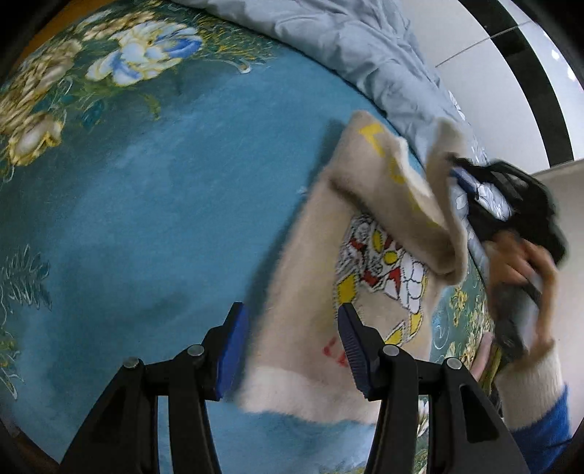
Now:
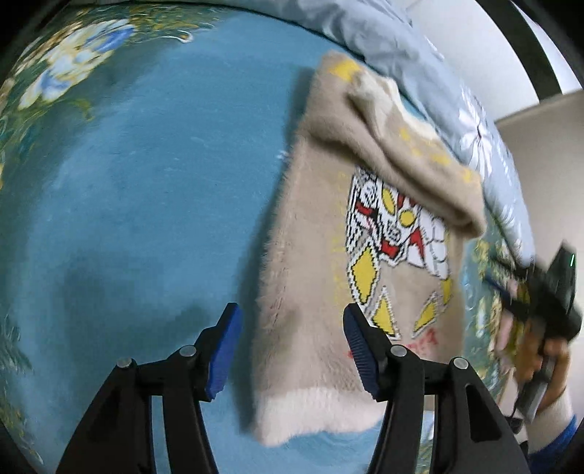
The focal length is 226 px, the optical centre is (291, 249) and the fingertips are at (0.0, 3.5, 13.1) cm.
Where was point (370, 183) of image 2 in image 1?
[365, 225]
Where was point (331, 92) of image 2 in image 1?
[355, 150]
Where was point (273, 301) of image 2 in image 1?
[272, 304]
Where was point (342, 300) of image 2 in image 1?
[326, 309]
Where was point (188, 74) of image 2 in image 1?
[241, 104]
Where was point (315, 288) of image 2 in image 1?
[307, 296]
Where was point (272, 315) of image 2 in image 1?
[269, 314]
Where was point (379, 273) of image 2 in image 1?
[358, 294]
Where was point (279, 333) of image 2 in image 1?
[274, 326]
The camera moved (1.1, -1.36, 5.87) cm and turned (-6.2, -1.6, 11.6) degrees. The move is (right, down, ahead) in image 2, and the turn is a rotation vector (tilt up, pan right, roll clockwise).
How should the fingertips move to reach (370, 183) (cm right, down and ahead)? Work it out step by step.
Match in image 1: (365, 225)
Lens distortion: small
With the camera's turn undone = (365, 225) rotated by (6.2, 1.6, -11.6) degrees = (365, 184)
Parallax in x = 365 − 370 = -5 px, too small to triangulate
Depth ≈ 22.9 cm
Right of the camera ≈ 8.6 cm
Down from the camera ≈ -7.2 cm
Offset = (right, down, depth) − fingertips = (8.6, -7.2, 22.9) − (0.0, 3.5, 13.1) = (8.6, -10.7, 9.8) cm
Is that point where the fingertips would close? no
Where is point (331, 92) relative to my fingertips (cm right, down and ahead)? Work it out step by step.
Match in image 1: (355, 150)
Lens distortion: too large to triangulate
Depth ≈ 20.3 cm
Right of the camera ≈ 4.5 cm
Down from the camera ≈ -17.6 cm
Offset = (right, down, depth) − fingertips = (4.5, -17.6, 20.3) − (0.0, 3.5, 13.1) = (4.5, -21.1, 7.2) cm
Is that point where the fingertips would close? no
